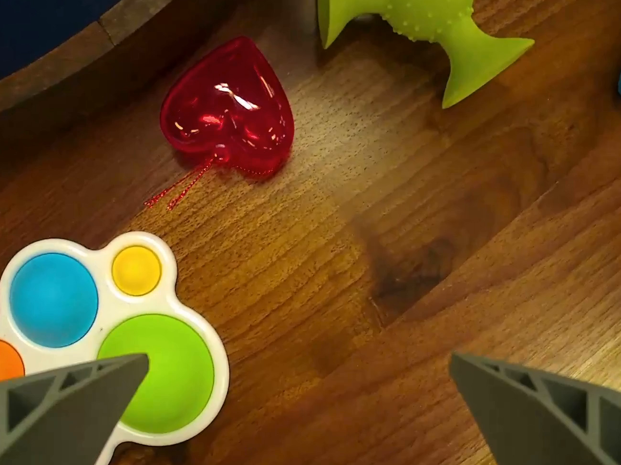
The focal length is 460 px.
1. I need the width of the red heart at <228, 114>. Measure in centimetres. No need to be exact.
I'd estimate 5cm.
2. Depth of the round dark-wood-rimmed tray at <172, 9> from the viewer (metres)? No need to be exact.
That's 0.19m.
